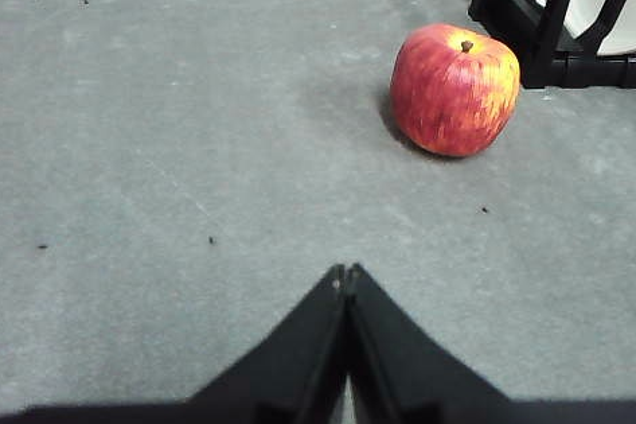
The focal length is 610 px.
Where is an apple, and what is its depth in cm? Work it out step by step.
Pixel: (453, 85)
Endpoints: (438, 152), (468, 29)
Span in the image = √((468 - 438)² + (152 - 29)²) = 127 px
Real span ≈ 7.4 cm
Distance from the camera = focal length · real span / span in the image = 610 · 7.4 / 127 = 35.5 cm
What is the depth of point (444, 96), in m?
0.33
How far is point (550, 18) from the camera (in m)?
0.42
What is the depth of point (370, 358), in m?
0.09
